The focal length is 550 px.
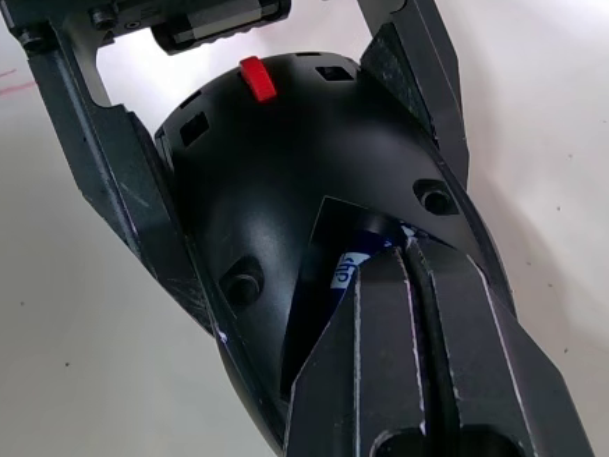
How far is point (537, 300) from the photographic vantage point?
0.391ft

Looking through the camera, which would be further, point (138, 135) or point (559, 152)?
point (559, 152)

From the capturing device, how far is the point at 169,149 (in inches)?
5.00

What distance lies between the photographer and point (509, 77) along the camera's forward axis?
0.152 metres

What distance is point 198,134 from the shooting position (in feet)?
0.402

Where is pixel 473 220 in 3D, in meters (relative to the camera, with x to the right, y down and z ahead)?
(0.033, -0.002, 0.105)

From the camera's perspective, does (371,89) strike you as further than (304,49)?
No

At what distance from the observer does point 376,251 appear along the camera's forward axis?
0.099 m

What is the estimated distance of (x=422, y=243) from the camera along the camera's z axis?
0.095 metres

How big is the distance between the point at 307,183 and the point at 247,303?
2.5 cm

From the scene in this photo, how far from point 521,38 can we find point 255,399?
0.130 metres

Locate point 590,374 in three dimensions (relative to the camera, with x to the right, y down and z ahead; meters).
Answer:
(0.059, 0.030, 0.109)

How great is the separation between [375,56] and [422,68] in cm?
1.5

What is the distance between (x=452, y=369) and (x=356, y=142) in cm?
6.0

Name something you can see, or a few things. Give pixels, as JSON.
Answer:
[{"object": "battery", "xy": [342, 270]}]

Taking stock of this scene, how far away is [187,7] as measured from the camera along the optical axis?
13.0 cm

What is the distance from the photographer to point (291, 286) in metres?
0.096

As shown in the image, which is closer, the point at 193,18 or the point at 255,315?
the point at 255,315
